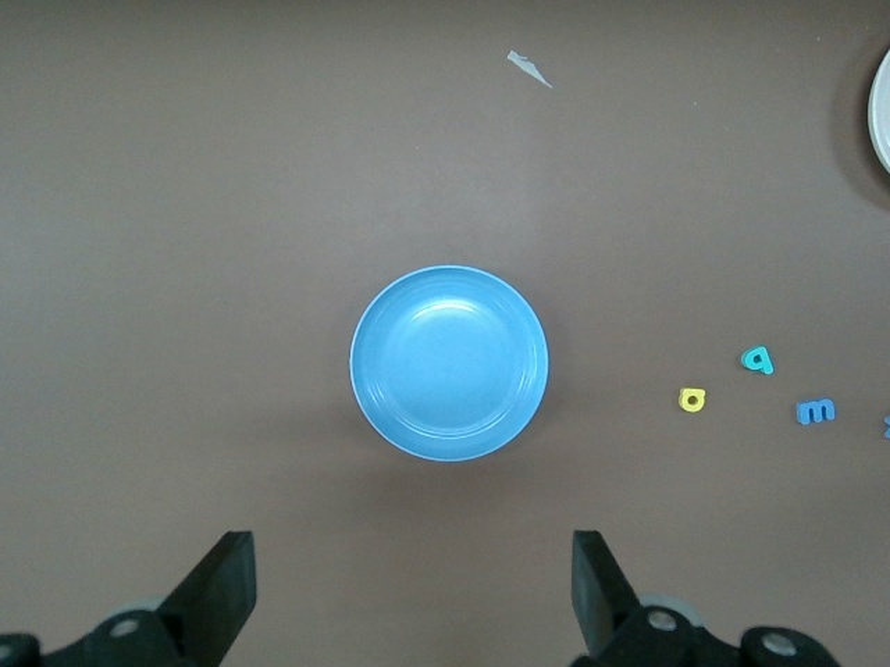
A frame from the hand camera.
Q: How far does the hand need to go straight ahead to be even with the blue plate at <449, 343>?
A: 39.4 cm forward.
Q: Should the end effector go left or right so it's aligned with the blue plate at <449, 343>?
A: Right for the blue plate at <449, 343>.
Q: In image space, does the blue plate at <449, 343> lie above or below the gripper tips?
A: The blue plate at <449, 343> appears above the gripper tips in the camera image.
